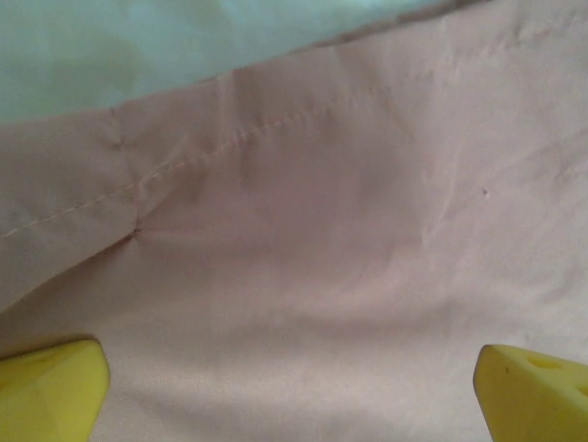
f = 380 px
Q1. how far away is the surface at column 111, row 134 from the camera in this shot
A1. 9.8 cm

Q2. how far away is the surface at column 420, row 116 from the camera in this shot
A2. 15.4 cm

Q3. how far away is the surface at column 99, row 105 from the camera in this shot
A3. 9.6 cm

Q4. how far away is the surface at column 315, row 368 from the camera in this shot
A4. 13.0 cm

